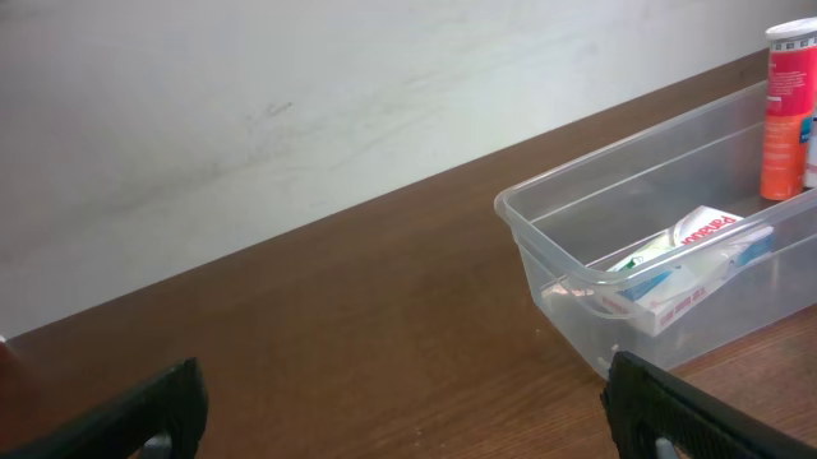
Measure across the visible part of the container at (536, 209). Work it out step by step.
True span: about 16.1 cm
Edges: (629, 137), (718, 346)
Span in the image = sqrt((718 - 629)^2 + (346 - 137)^2) = 227 px
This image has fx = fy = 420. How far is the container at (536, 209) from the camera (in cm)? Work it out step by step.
Distance from the camera = focal length * true span / span in the image = 420 * 16.1 / 227 = 29.8 cm
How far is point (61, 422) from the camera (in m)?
0.406
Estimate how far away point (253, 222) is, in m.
0.612
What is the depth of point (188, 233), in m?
0.600
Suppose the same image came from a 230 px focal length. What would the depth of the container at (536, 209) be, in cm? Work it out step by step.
Distance from the camera = focal length * true span / span in the image = 230 * 16.1 / 227 = 16.3 cm
